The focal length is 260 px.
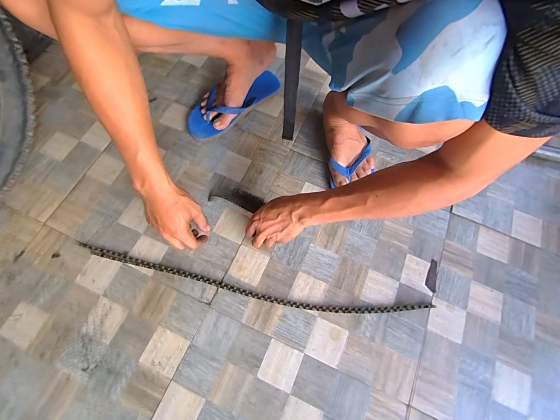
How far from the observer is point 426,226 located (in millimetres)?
575

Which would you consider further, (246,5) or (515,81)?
(246,5)

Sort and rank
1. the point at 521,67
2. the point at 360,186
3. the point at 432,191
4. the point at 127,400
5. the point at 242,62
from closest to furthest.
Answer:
the point at 521,67
the point at 432,191
the point at 360,186
the point at 127,400
the point at 242,62

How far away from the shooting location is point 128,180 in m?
0.59

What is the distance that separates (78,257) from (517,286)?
2.950 feet

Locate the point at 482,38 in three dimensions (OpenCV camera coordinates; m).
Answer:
(0.142, -0.120, 0.181)

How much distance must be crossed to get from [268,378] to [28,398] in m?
0.41

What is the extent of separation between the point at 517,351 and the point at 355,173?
0.45 metres

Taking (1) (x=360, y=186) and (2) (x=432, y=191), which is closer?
(2) (x=432, y=191)

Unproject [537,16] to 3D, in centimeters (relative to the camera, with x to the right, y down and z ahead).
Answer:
(16.5, -12.4, 16.5)

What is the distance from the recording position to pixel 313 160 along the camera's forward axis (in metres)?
0.63

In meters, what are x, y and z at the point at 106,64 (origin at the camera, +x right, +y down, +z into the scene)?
(-0.220, -0.185, 0.326)

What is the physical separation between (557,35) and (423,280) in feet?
1.52

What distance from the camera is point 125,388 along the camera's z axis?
0.45 m

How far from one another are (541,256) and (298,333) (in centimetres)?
55.0

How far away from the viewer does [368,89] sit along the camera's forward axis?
9.54 inches

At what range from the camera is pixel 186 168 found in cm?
60.3

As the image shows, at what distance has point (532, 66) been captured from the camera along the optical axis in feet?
0.59

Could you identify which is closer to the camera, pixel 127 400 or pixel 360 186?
pixel 360 186

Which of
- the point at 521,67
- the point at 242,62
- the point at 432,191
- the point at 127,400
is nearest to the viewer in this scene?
the point at 521,67

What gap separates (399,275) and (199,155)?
0.52 meters

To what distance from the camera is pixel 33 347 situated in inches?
18.21

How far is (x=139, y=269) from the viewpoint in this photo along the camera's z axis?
517 millimetres
